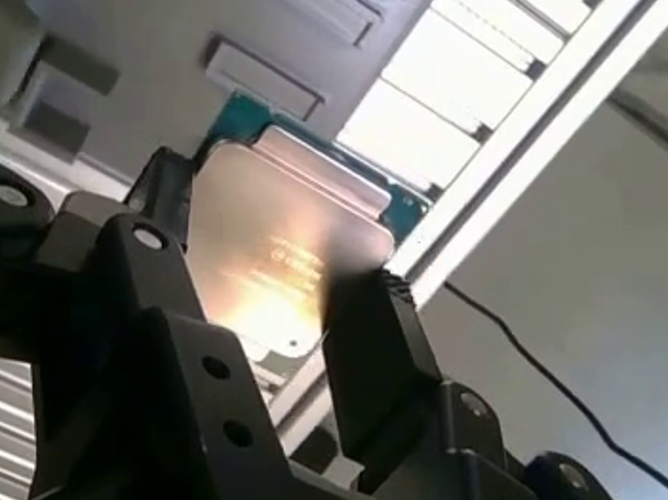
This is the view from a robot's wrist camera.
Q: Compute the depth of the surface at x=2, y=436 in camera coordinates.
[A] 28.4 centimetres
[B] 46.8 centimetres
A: B
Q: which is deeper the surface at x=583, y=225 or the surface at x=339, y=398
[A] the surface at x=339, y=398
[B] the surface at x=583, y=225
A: B
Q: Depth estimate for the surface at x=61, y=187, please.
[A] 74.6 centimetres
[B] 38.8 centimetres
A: B
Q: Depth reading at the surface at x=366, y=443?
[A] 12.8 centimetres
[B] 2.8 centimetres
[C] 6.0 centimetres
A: A
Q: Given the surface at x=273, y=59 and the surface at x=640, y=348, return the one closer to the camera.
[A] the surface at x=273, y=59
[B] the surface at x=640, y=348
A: A
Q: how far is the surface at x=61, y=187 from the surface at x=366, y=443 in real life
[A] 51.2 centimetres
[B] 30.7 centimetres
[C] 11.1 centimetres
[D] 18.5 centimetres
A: B
